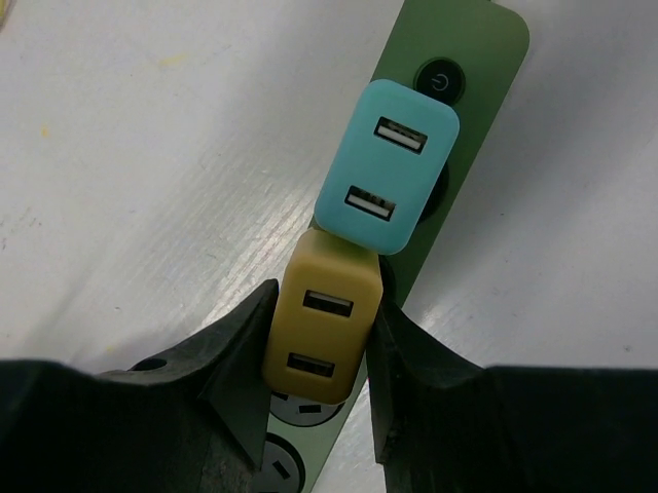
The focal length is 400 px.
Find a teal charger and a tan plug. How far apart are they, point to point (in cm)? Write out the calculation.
Teal charger: at (386, 164), depth: about 9.2 cm
Tan plug: at (325, 306), depth: about 10.6 cm
Difference in the image plane: about 3.7 cm
Depth difference = 10.6 - 9.2 = 1.4 cm
Distance = sqrt(difference in the image plane^2 + depth difference^2) = sqrt(3.7^2 + 1.4^2) = 4.0 cm
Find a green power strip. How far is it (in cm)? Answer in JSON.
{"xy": [468, 45], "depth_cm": 12.5}
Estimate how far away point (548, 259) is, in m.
0.16
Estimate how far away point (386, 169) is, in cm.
9.2
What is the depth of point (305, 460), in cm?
15.3
